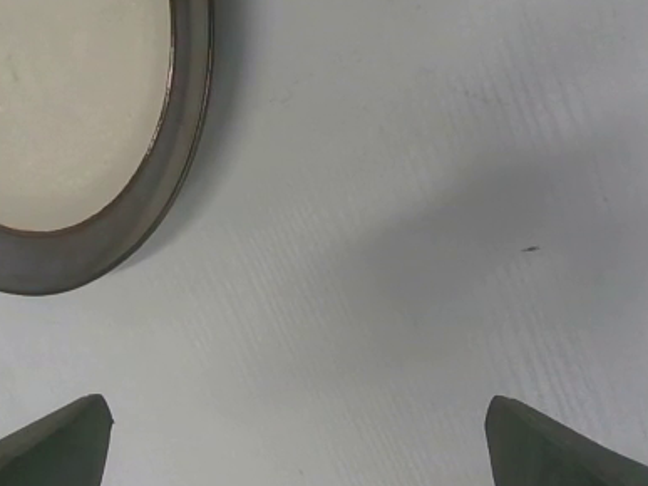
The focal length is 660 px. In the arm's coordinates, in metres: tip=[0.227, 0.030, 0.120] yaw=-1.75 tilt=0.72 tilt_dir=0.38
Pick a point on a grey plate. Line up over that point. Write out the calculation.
Grey plate: pixel (12, 260)
Where the gripper would land: (421, 306)
Error right in the image ≈ -0.182 m
Error up in the image ≈ 0.010 m
Image right, in the arm's axes = (cos(yaw), sin(yaw)) = (cos(-1.75), sin(-1.75)) = (-0.178, -0.984)
Image up, in the arm's axes = (-sin(yaw), cos(yaw)) = (0.984, -0.178)
Move = error right · image right + error up · image up = -0.182 · (-0.178, -0.984) + 0.010 · (0.984, -0.178) = (0.042, 0.177) m
New position = tip + move = (0.227, 0.030) + (0.042, 0.177) = (0.269, 0.207) m
Distance to move = √(0.042² + 0.177²) = 0.182 m
Lined up already (within 0.02 m)? 0.182 ≥ 0.02, so no
